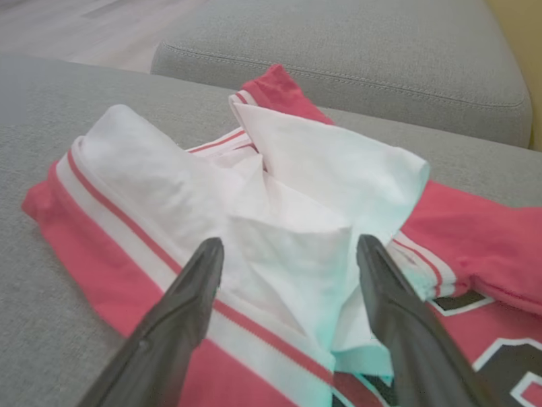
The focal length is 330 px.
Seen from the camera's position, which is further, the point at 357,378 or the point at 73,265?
the point at 73,265

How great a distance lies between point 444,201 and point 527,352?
0.258ft

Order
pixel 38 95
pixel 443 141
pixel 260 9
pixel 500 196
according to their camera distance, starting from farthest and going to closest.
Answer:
pixel 260 9, pixel 38 95, pixel 443 141, pixel 500 196

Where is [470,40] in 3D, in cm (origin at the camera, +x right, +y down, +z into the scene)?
(30.3, -24.9, 49.8)

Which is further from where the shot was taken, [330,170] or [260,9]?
[260,9]

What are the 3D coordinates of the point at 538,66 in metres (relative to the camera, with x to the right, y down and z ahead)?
(0.399, -0.206, 0.478)

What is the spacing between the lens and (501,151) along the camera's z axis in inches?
10.09

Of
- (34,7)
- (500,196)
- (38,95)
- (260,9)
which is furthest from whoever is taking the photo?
(34,7)

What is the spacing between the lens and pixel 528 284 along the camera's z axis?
0.412 feet

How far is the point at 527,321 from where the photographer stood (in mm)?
129

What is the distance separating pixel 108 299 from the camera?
0.443 ft

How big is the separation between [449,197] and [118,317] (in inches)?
6.74

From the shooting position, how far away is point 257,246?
0.407 ft

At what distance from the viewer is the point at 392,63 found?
0.435 m

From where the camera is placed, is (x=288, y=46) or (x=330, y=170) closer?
(x=330, y=170)

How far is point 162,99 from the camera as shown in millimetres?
286

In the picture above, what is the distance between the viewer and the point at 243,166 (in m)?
0.178

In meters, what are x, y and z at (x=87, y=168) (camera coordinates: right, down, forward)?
(-0.080, -0.015, 0.149)

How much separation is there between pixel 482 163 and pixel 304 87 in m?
0.275

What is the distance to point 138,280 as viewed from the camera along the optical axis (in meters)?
0.137

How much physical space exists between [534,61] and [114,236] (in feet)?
2.066

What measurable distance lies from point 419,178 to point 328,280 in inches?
1.97

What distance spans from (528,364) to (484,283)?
0.034 m
